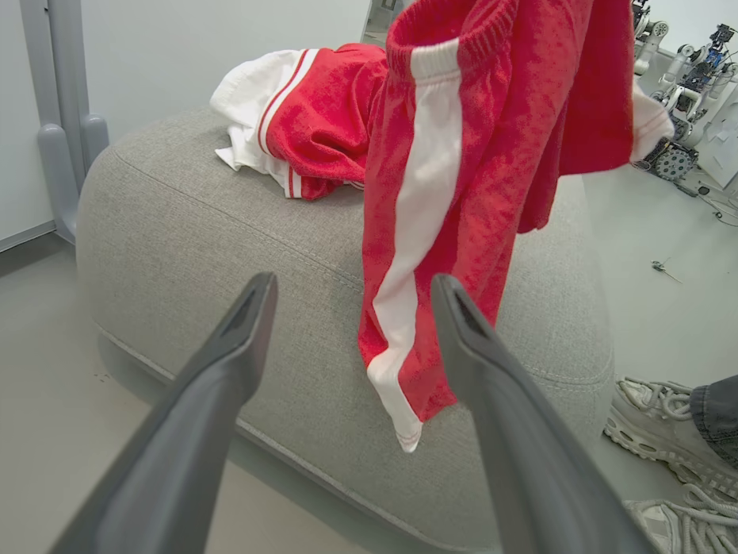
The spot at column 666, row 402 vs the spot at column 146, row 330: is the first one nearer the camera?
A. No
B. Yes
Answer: A. No
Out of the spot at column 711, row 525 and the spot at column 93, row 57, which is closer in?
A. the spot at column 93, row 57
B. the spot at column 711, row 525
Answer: B. the spot at column 711, row 525
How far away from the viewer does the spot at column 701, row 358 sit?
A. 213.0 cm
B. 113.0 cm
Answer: B. 113.0 cm
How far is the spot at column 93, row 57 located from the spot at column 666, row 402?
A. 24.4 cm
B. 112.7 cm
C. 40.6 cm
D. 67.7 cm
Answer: B. 112.7 cm
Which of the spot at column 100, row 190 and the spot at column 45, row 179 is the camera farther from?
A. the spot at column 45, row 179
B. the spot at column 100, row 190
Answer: A. the spot at column 45, row 179
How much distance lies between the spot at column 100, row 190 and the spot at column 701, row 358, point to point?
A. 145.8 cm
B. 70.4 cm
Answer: A. 145.8 cm
